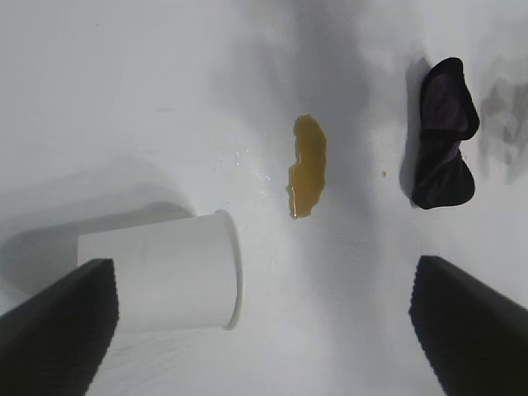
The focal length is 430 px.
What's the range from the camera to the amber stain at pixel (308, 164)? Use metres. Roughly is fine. ~0.31 m.
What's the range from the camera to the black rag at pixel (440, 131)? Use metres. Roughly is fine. ~0.34 m.
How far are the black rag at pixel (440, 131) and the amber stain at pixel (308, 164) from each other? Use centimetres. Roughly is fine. ~11 cm.
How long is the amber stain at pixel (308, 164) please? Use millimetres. ~73 mm.
